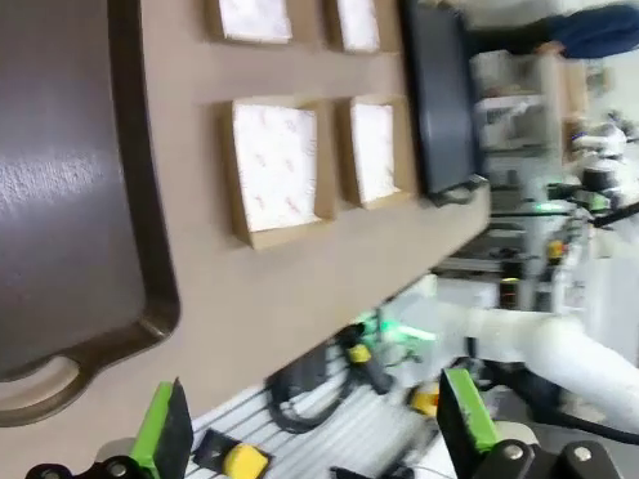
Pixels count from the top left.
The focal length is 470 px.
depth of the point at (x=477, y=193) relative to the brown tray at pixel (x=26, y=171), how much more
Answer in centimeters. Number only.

65.3

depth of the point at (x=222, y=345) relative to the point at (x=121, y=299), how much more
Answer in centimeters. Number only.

9.0

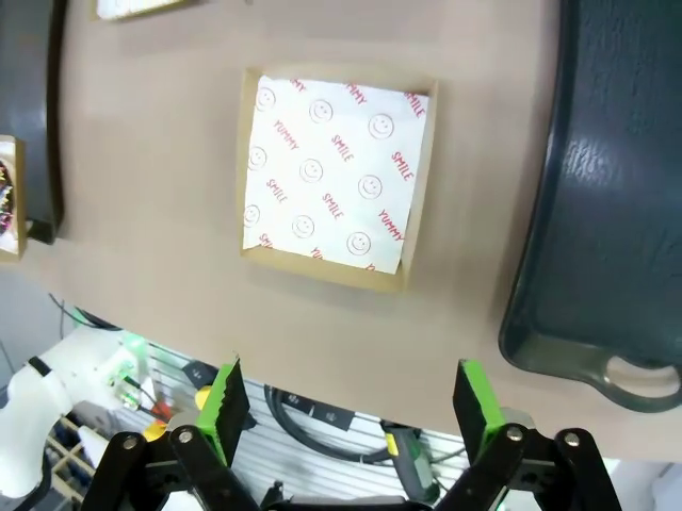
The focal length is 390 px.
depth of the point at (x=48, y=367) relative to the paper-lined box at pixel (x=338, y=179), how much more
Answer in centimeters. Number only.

23.1

